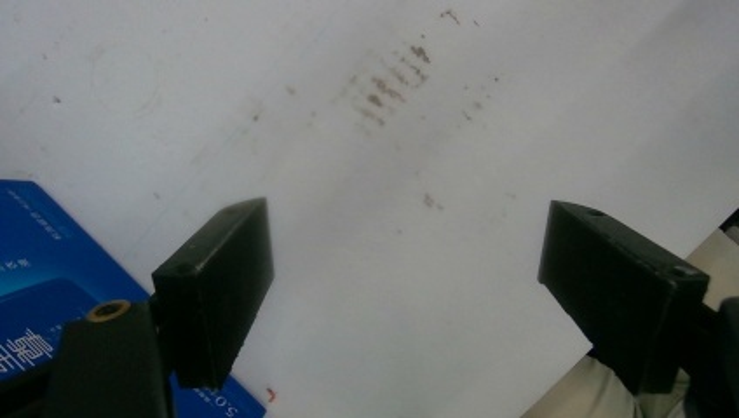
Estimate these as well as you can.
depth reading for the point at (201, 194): 10.8 inches
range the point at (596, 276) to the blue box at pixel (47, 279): 11.0 inches
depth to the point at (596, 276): 3.2 inches
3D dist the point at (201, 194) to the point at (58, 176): 4.3 inches
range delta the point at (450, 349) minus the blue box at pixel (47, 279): 2.1 inches
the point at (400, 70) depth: 10.4 inches
